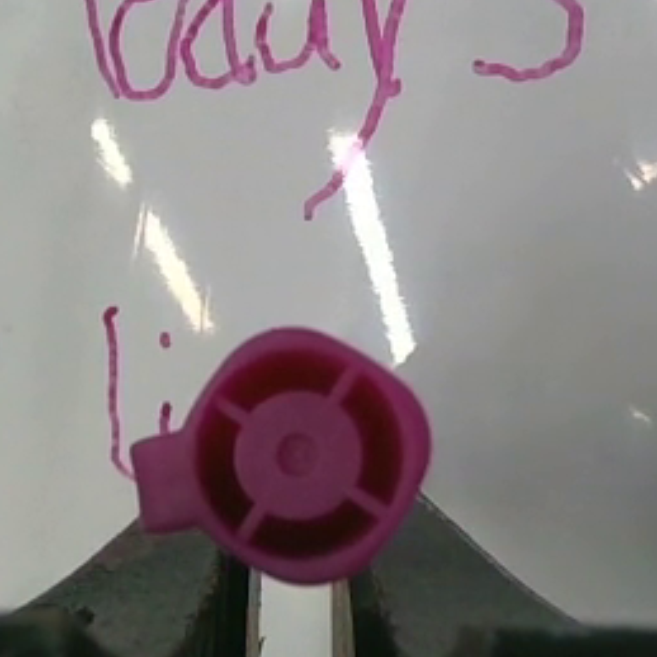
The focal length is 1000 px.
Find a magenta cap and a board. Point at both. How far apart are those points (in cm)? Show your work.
Magenta cap: at (295, 460), depth: about 7.8 cm
Board: at (632, 52), depth: about 15.2 cm
Offset in the image plane: about 7.0 cm
Depth offset = 15.2 - 7.8 = 7.4 cm
Distance = sqrt(offset in the image plane^2 + depth offset^2) = sqrt(7.0^2 + 7.4^2) = 10.2 cm
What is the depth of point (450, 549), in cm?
9.4
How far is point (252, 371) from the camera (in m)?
0.077
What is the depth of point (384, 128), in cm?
17.7
